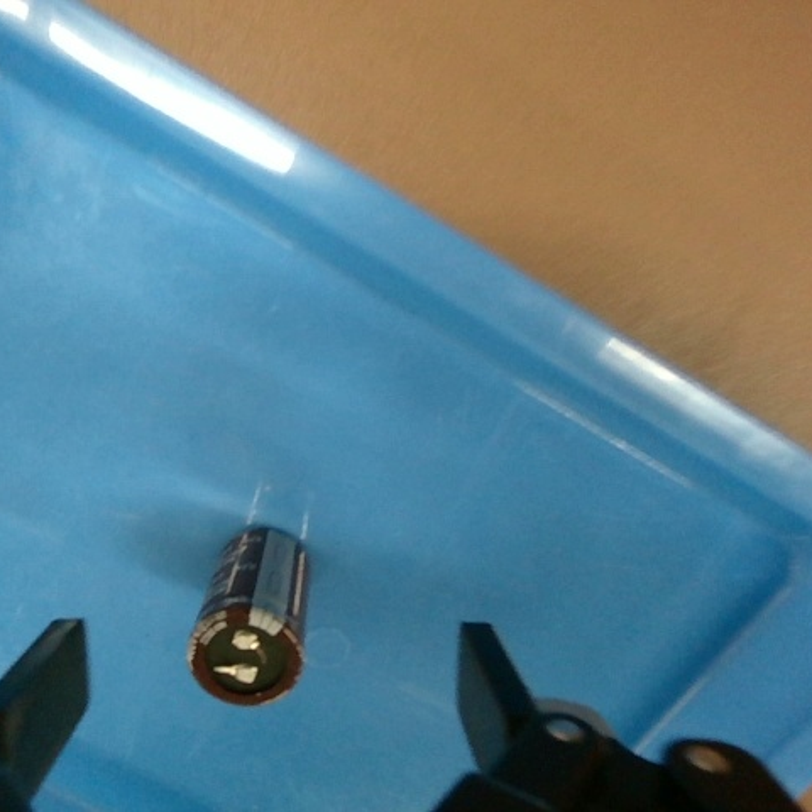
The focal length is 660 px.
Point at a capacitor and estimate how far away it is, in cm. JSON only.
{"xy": [254, 613], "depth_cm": 16.7}
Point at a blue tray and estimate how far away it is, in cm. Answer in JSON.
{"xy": [71, 339], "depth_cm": 19.4}
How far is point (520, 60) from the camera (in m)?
0.169
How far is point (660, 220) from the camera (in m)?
0.179
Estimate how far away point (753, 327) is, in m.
0.186
